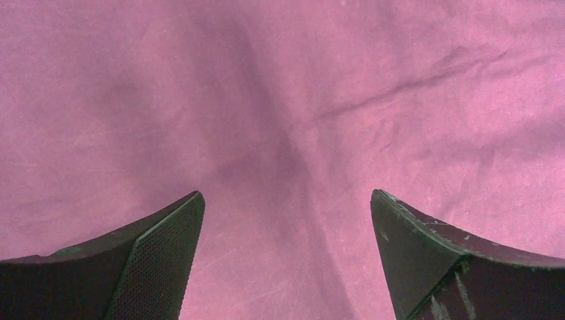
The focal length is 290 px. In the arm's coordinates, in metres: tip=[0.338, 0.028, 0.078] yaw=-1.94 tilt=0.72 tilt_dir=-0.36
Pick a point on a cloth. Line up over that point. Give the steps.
Cloth: at (287, 105)
Going straight down, the gripper lands at: (285, 172)
Error right in the image ≈ 0.002 m
Error up in the image ≈ 0.048 m
Image right, in the arm's axes = (cos(yaw), sin(yaw)) = (cos(-1.94), sin(-1.94)) = (-0.361, -0.933)
Image up, in the arm's axes = (-sin(yaw), cos(yaw)) = (0.933, -0.361)
Move = error right × image right + error up × image up = 0.002 × (-0.361, -0.933) + 0.048 × (0.933, -0.361) = (0.044, -0.019) m
New position = tip + move = (0.338, 0.028) + (0.044, -0.019) = (0.382, 0.009) m
Length of the move = √(0.044² + (-0.019)²) = 0.048 m
Lined up to begin with (within 0.02 m)? 0.048 ≥ 0.02, so no
